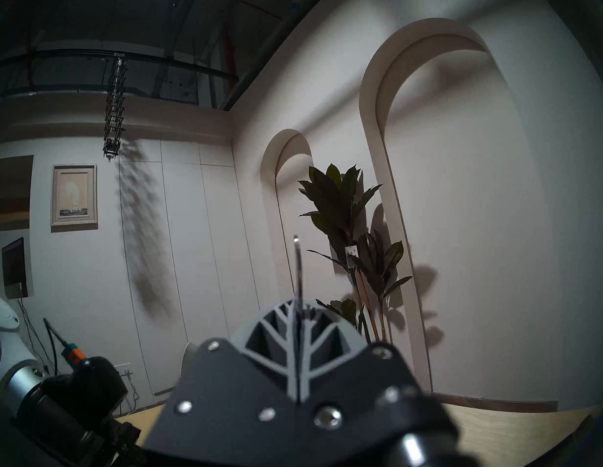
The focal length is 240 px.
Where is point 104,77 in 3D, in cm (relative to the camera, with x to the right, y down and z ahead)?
(-344.9, -276.8, 333.7)

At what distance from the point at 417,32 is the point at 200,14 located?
3.51m

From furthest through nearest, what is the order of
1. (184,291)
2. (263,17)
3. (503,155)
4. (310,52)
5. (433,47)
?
(263,17) → (184,291) → (310,52) → (433,47) → (503,155)

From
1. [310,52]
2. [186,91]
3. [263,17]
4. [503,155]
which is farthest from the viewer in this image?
[186,91]

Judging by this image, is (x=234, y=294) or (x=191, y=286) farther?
(x=234, y=294)

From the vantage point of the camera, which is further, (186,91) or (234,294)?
(186,91)

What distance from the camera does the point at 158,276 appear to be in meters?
2.08

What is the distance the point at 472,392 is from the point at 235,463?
5.851ft

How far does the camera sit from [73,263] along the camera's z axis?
1.65 m

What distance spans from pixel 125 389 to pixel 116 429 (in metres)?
0.04

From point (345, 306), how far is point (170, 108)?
2.72m

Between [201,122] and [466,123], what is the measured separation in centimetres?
261.4

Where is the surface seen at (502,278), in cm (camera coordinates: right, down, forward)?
(103.4, 22.8, 109.1)

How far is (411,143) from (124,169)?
8.008 feet

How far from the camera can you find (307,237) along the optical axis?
224.3cm

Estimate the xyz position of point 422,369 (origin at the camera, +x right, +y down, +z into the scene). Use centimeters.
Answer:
(74.6, 83.6, 134.9)

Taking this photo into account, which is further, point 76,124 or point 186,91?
point 186,91

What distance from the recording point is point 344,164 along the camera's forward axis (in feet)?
5.25

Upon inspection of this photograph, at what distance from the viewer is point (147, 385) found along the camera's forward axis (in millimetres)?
1819

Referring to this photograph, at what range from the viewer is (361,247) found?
4.594ft

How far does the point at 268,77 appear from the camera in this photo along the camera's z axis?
7.255 ft

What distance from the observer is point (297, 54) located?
6.126 feet

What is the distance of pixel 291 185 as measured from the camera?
2377mm
